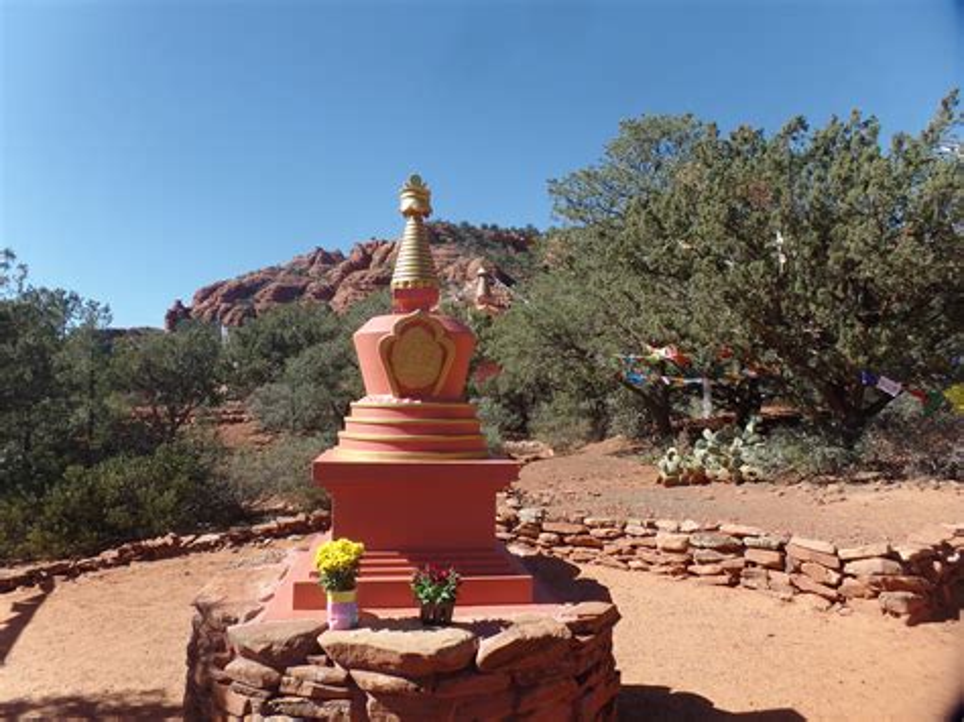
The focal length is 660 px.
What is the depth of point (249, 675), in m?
4.40
